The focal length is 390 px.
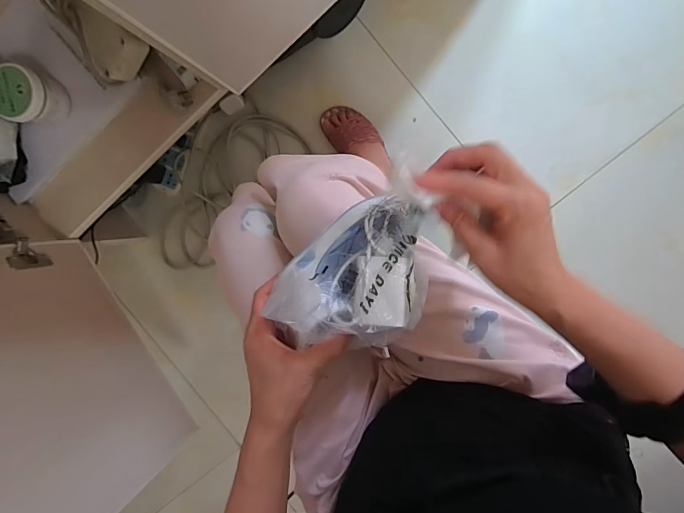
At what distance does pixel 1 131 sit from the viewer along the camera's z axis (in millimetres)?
607

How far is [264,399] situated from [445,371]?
0.596 ft

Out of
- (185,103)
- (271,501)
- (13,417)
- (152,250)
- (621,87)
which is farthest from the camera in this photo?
(152,250)

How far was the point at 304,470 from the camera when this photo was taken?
1.414 ft

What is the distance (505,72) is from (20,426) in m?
0.899

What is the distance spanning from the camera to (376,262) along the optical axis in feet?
0.975

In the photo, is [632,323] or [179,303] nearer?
[632,323]

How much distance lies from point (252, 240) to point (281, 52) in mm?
352

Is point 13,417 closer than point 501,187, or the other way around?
point 501,187

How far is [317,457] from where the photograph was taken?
0.425 meters

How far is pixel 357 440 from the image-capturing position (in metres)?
0.424

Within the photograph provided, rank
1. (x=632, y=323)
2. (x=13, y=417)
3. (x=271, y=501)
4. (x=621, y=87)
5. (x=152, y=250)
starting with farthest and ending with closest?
1. (x=152, y=250)
2. (x=621, y=87)
3. (x=13, y=417)
4. (x=271, y=501)
5. (x=632, y=323)

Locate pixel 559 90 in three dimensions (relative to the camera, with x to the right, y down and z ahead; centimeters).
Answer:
(40.6, -30.9, 70.5)

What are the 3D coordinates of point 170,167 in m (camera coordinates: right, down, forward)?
(-0.355, -0.186, 0.853)

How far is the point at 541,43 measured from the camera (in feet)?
2.307

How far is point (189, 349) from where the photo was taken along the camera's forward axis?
3.104 feet

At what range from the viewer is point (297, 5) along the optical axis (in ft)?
1.792

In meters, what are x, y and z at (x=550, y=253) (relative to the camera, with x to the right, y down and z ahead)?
(0.146, -0.002, 0.264)

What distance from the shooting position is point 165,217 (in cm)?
87.3

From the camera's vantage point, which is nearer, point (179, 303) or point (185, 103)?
point (185, 103)

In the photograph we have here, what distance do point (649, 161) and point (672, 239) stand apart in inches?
5.98

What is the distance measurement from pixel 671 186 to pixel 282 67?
785 millimetres

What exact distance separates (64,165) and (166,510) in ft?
3.244
